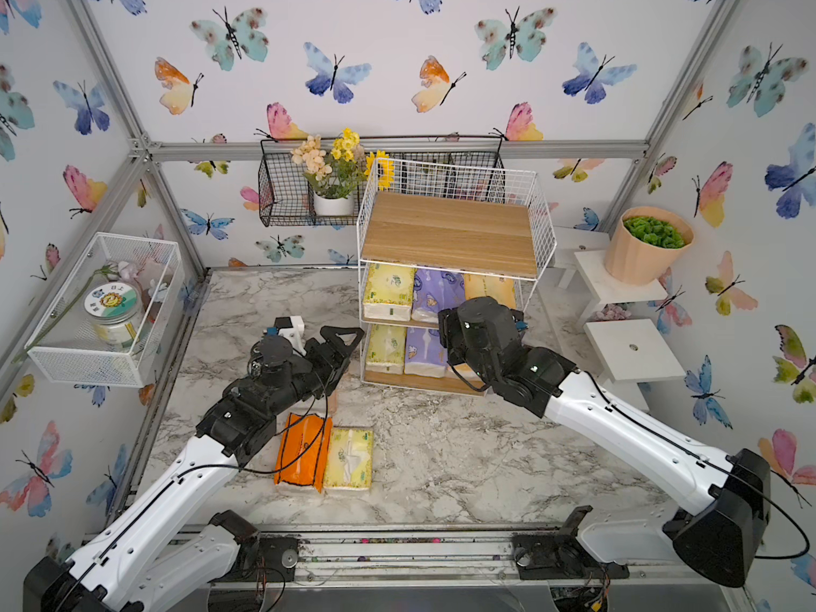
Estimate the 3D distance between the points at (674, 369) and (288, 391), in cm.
78.2
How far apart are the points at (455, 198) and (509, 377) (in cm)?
39.1
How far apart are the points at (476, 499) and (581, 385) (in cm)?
43.4
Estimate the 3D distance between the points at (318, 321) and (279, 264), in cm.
27.2
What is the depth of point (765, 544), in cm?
69.2
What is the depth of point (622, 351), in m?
0.862
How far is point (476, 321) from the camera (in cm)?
54.5
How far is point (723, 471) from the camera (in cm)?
41.6
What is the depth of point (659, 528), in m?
0.492
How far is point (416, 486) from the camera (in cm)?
84.1
